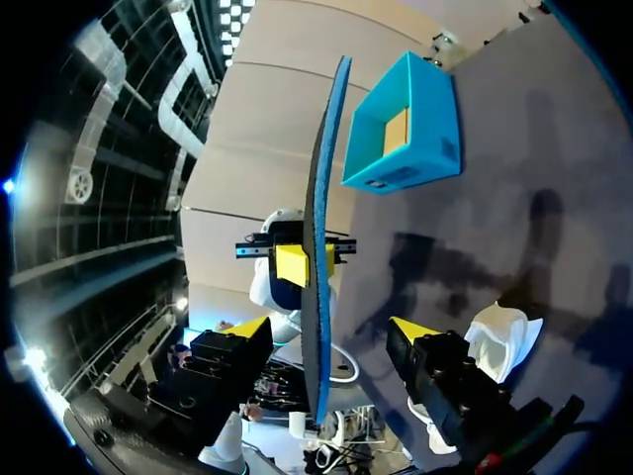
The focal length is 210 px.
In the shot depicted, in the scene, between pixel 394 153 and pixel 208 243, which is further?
pixel 208 243

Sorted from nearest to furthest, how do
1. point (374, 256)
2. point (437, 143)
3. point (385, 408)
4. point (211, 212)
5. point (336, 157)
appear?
1. point (437, 143)
2. point (385, 408)
3. point (374, 256)
4. point (211, 212)
5. point (336, 157)

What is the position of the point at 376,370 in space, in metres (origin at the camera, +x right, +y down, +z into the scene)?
(0.134, 0.372, 0.518)

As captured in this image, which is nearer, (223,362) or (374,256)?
(223,362)

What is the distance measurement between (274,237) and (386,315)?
0.434 m

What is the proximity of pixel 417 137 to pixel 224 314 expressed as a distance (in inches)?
81.82

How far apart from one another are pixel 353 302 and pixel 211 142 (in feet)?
5.717

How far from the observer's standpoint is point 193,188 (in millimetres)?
1364

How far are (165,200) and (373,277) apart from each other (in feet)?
20.156

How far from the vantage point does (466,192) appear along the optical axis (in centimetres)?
33.7

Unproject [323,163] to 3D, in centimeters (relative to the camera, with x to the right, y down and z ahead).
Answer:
(-0.3, -3.7, 9.2)

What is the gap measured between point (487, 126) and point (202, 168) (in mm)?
1824

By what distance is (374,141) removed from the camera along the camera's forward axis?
0.677 m

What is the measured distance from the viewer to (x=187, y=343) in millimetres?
1439

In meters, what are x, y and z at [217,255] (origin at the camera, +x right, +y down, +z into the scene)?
(-0.966, 0.105, 1.585)

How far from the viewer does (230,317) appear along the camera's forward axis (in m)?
1.778

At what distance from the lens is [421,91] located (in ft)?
1.031

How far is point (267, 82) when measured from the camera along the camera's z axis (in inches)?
53.31

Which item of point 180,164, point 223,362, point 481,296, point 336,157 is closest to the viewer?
point 223,362

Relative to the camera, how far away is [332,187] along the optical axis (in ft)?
5.723

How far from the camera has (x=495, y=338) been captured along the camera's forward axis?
0.489 feet

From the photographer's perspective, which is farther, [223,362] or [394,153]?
[394,153]

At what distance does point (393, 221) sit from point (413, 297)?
240 millimetres
